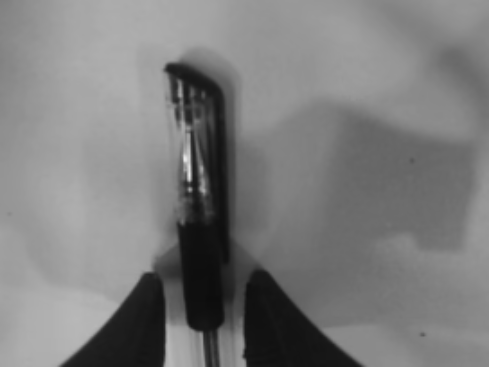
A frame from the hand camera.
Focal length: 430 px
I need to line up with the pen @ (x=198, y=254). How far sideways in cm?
Left by 0.1 cm.
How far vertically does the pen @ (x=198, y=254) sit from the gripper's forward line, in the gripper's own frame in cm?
Up by 1.5 cm.
